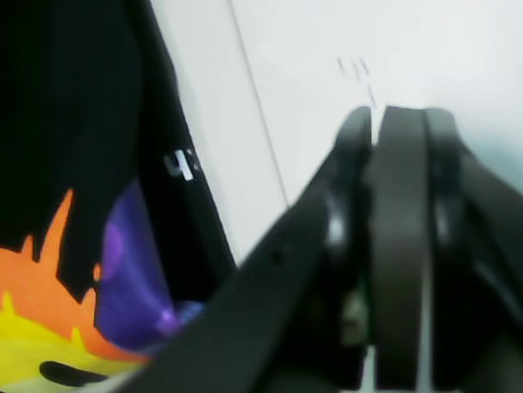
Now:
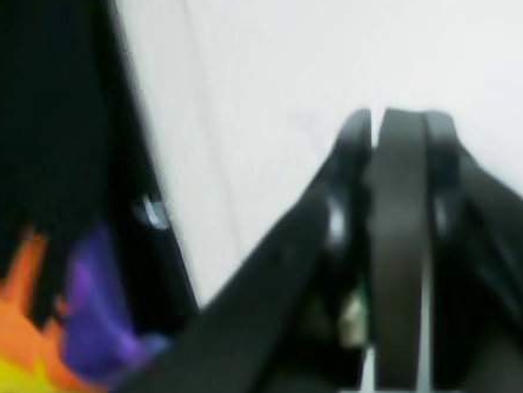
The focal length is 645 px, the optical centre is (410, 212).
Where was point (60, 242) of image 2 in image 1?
[93, 206]
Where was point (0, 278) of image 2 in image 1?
[37, 242]
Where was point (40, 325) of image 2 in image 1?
[76, 291]
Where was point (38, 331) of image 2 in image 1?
[72, 295]
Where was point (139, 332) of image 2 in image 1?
[172, 295]
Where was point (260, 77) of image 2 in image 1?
[303, 15]
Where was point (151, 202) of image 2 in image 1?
[183, 155]
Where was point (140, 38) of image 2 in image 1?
out of view
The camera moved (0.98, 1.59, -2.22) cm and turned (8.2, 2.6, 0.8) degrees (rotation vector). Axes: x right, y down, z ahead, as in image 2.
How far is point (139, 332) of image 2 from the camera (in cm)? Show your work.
In image 1: (172, 295)
Lens distortion: small
With the camera's turn undone = (172, 295) rotated by (-8.2, -2.6, -0.8) degrees = (132, 397)
Disparity in y = 397 - 332 = 65 px
Pixels from centre = 397 - 212 = 185 px
Depth = (focal length * move down - pixels from centre * move ahead) / disparity = (645 * 1.59 - 185 * (-2.22)) / 65 = (1025.55 - (-410.7)) / 65 = 1436.25 / 65 = 22.1 cm
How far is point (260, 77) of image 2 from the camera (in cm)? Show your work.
In image 1: (303, 15)
Lens distortion: small
With the camera's turn undone = (303, 15) rotated by (-8.2, -2.6, -0.8) degrees = (275, 113)
Disparity in y = 113 - 77 = 36 px
Pixels from centre = 113 - 212 = -99 px
Depth = (focal length * move down - pixels from centre * move ahead) / disparity = (645 * 1.59 - (-99) * (-2.22)) / 36 = (1025.55 - 219.78) / 36 = 805.77 / 36 = 22.4 cm
